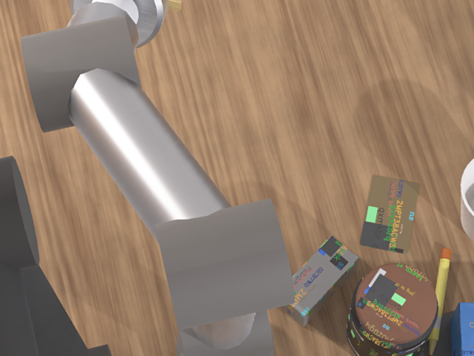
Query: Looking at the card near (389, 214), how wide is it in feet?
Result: 0.2
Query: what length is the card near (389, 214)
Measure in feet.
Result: 0.3
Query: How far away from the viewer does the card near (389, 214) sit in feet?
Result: 4.9
